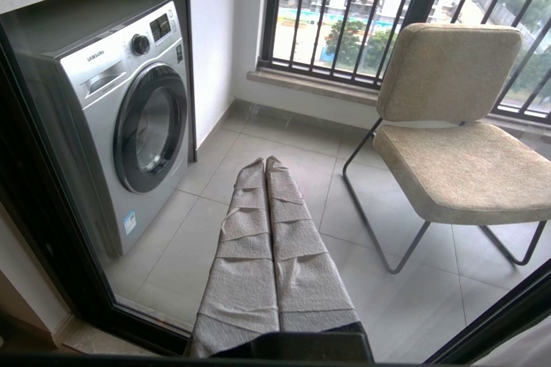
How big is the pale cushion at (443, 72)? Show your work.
Real size: about 51.3 cm
Opposite edges: (386, 71), (507, 75)
Size in the image = sqrt((507 - 386)^2 + (75 - 71)^2) = 121 px
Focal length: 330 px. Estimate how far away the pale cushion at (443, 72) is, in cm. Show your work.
Distance from the camera = focal length * real size / size in the image = 330 * 51.3 / 121 = 139.9 cm
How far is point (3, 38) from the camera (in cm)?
51.6
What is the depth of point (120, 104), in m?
0.98
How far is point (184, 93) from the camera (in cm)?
130.6
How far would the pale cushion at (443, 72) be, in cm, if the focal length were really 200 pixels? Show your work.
Distance from the camera = focal length * real size / size in the image = 200 * 51.3 / 121 = 84.8 cm
